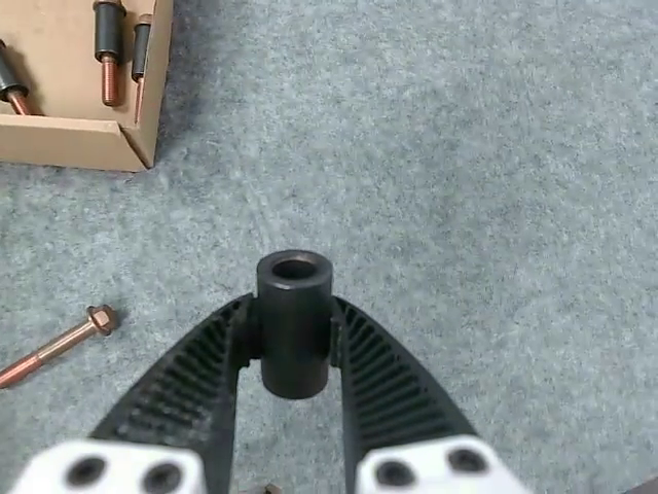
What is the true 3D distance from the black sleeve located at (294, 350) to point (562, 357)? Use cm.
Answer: 29.3 cm.
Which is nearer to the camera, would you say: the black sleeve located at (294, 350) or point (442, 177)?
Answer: The black sleeve located at (294, 350).
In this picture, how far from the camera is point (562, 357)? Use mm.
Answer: 345 mm.
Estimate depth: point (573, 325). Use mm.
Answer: 349 mm.
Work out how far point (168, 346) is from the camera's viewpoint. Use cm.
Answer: 29.6 cm.
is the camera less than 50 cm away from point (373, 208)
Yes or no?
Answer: Yes.
